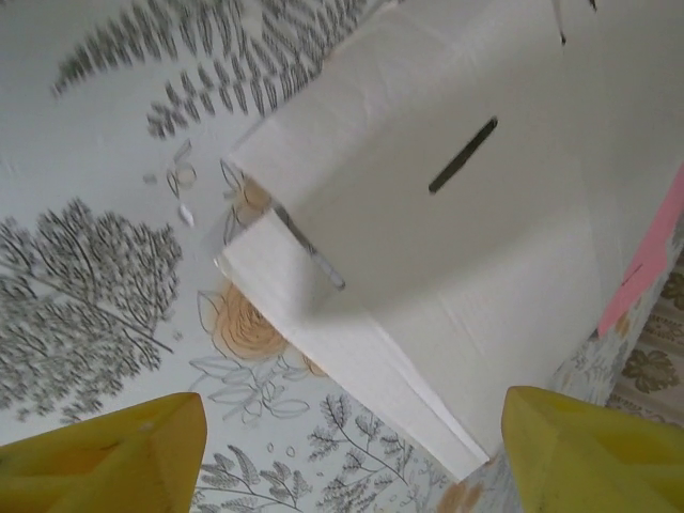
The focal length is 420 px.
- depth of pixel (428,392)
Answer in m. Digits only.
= 0.193
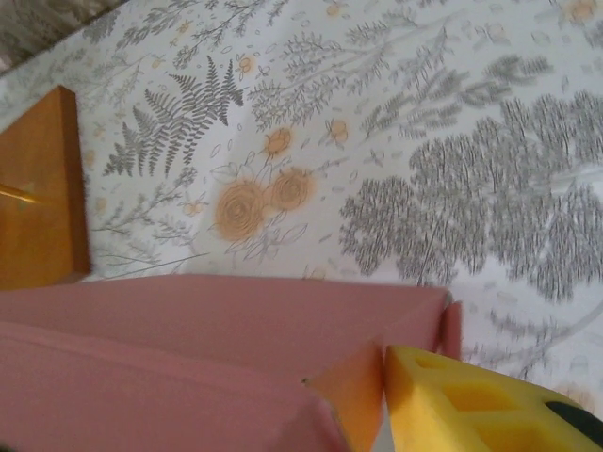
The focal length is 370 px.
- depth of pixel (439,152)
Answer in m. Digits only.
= 0.213
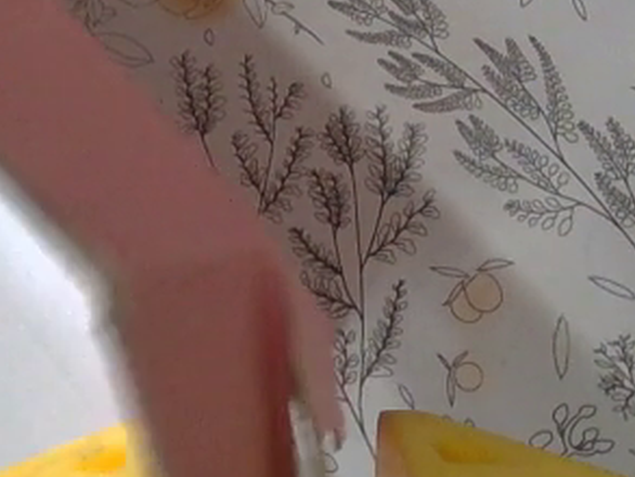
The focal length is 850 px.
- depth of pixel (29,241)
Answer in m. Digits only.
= 0.235
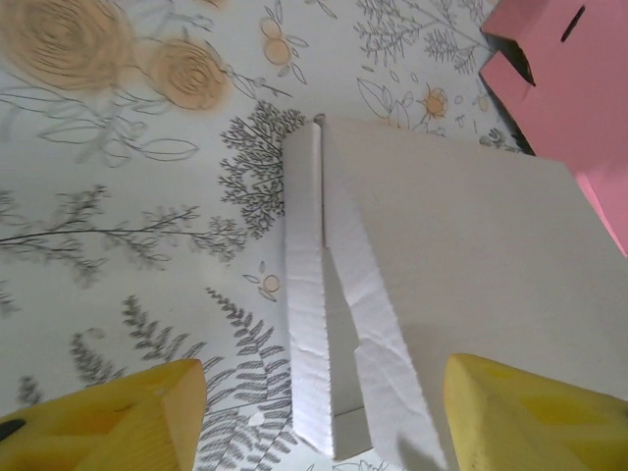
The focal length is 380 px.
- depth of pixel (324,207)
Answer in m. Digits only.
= 0.151
